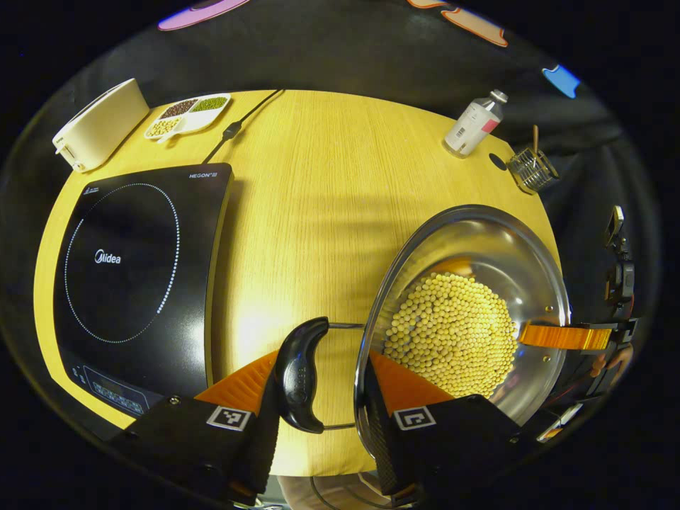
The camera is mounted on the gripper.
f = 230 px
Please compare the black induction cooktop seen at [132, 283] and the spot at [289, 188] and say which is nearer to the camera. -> the black induction cooktop seen at [132, 283]
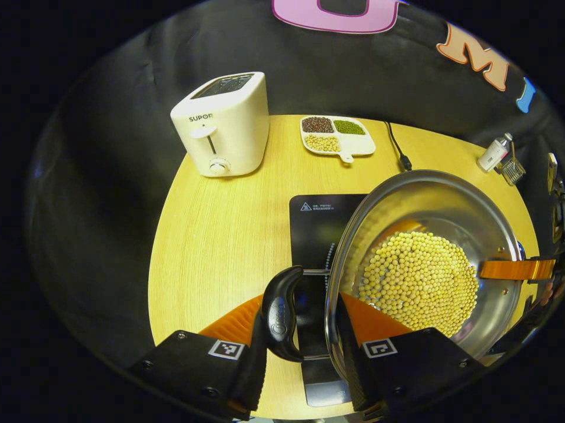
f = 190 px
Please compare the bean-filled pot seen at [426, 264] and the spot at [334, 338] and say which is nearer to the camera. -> the spot at [334, 338]
